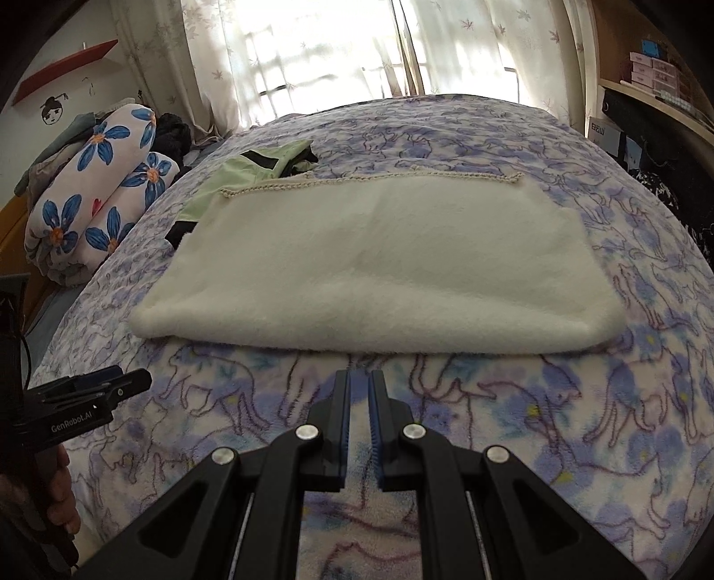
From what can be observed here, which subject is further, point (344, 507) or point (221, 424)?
point (221, 424)

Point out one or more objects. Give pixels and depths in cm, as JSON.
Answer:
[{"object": "fluffy white garment", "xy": [379, 268], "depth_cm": 24.8}]

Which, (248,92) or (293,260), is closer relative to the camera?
(293,260)

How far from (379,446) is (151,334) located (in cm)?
33.1

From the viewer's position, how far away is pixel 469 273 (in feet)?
0.802

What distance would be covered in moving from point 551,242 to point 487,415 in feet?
0.701

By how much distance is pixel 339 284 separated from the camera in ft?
0.775

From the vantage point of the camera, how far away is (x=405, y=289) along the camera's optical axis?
23.3 cm

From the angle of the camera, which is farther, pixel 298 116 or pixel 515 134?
pixel 298 116

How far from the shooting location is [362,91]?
3.310 feet

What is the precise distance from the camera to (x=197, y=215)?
1.508 ft

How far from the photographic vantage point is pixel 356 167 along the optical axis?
480 mm

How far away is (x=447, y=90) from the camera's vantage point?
0.920 metres

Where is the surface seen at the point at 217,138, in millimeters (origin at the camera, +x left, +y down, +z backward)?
(759, -912, -1123)

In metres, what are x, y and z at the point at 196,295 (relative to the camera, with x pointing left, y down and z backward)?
(0.202, -0.015, -0.299)

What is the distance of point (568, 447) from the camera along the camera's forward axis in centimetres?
13.3

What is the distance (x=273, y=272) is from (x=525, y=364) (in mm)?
252

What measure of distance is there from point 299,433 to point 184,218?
1.828ft
